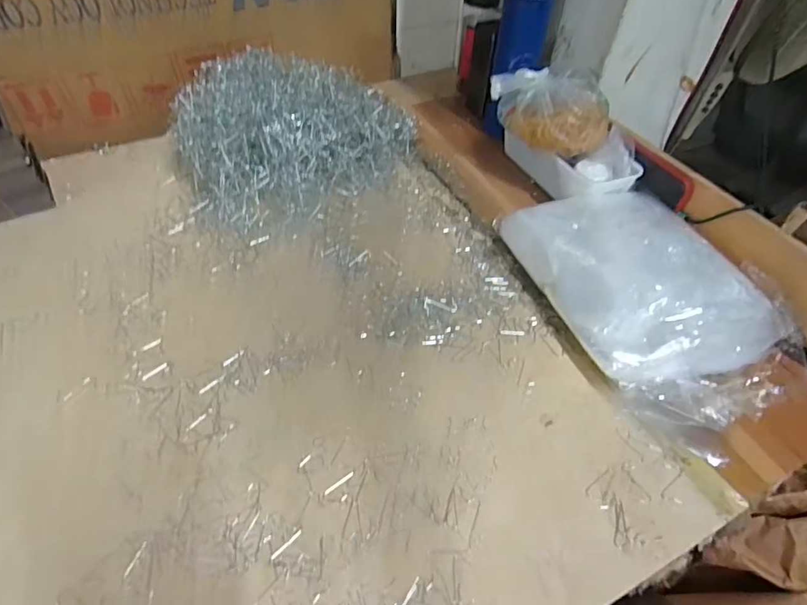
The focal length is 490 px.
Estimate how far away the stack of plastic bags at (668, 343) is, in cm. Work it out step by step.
Endpoints: (538, 204), (760, 412)
True span ≈ 33.2 cm
Span in pixels = √((760 - 538)² + (412 - 204)²) = 304 px
Distance = focal length × true span / span in pixels = 490 × 33.2 / 304 = 53.5 cm
